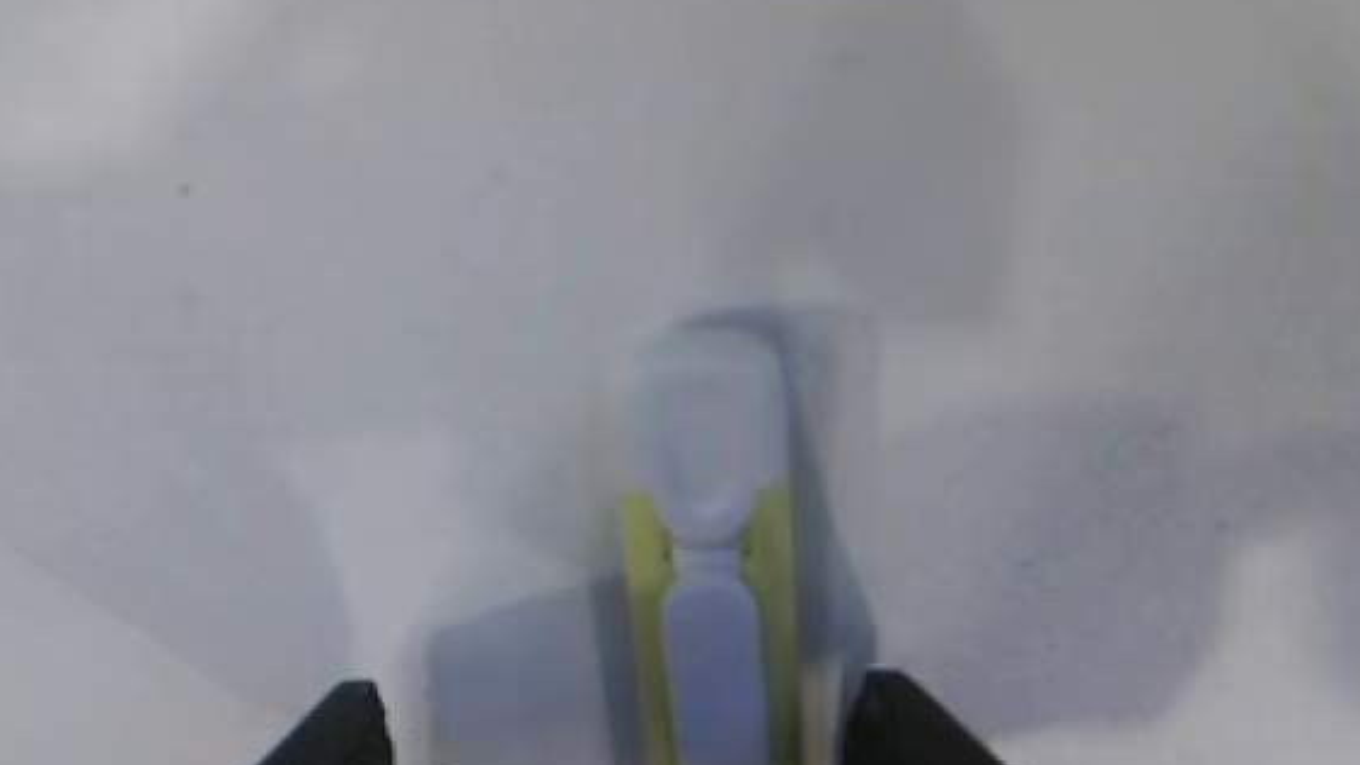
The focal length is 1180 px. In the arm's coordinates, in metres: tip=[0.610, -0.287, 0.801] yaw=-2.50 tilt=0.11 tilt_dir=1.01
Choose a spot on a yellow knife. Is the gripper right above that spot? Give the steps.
Yellow knife: pixel (717, 729)
Where the gripper would land: (611, 686)
Gap right in the picture: about 0.011 m
Gap up in the picture: about 0.004 m
Picture right, in the arm's axes = (cos(yaw), sin(yaw)) = (cos(-2.50), sin(-2.50)) = (-0.801, -0.598)
Picture up, in the arm's axes = (-sin(yaw), cos(yaw)) = (0.598, -0.801)
Move = gap right * picture right + gap up * picture up = 0.011 * (-0.801, -0.598) + 0.004 * (0.598, -0.801) = (-0.006, -0.010) m
Target = tip + move = (0.610, -0.287) + (-0.006, -0.010) = (0.604, -0.297) m
Length of the move = sqrt((-0.006)^2 + (-0.010)^2) = 0.012 m
Lined up (within 0.02 m)? 0.012 < 0.02, so yes
